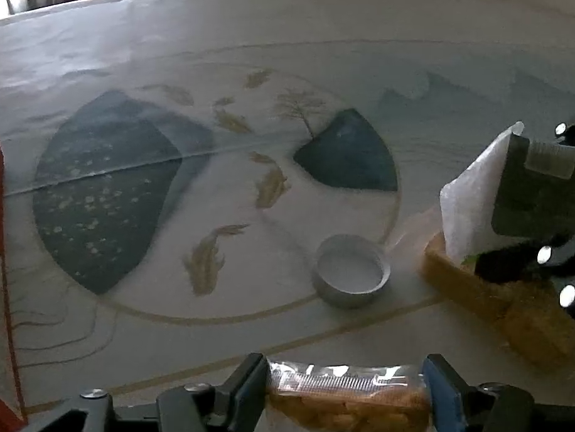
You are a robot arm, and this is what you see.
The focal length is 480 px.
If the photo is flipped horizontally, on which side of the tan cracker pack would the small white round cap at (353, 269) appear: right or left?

right

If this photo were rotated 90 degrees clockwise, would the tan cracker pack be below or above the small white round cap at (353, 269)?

below

